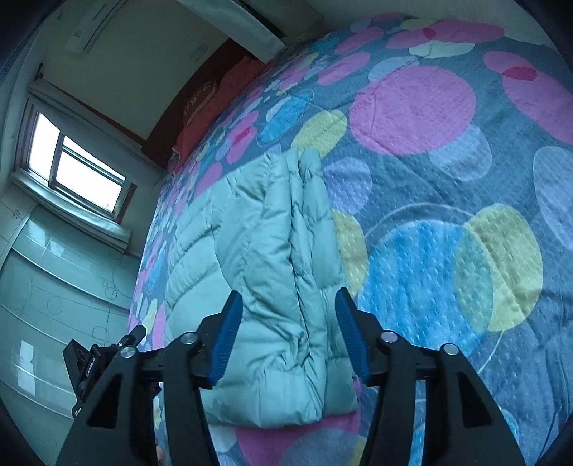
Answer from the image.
Between pixel [126, 274] and pixel [256, 250], the greater distance from the camera belongs to pixel [126, 274].
The scene depth at pixel [322, 197] is 21.1 centimeters.
A straight line from pixel [315, 334] to pixel [256, 250] would be 7.8 centimeters long.
The depth of pixel [442, 117] is 16.1 centimeters.
